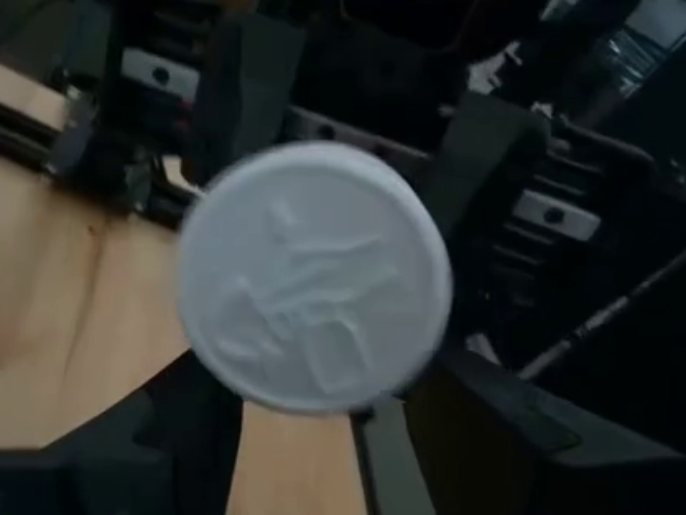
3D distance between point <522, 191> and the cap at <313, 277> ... 5.1 in
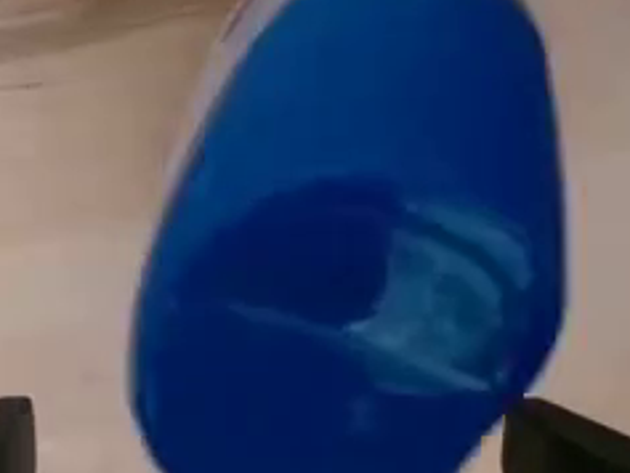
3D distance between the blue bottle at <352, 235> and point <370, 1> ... 1.0 in
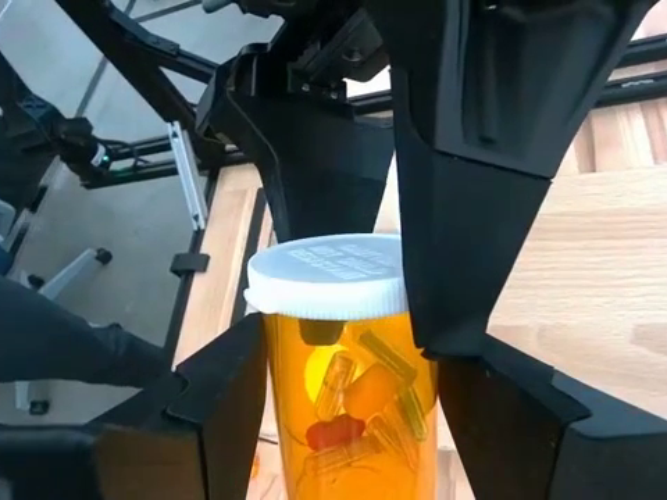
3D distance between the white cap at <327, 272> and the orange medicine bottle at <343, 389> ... 0.9 in
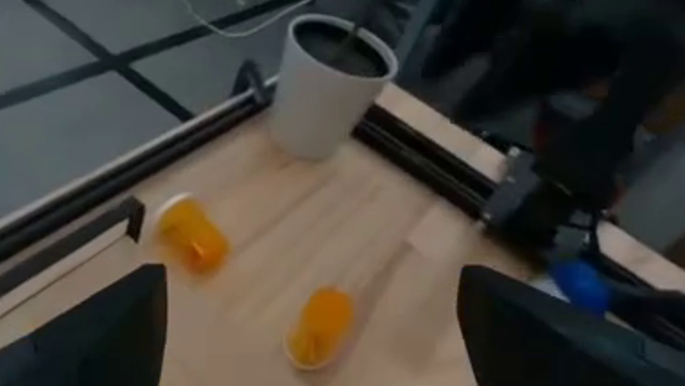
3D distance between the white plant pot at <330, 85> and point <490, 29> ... 11.7 in
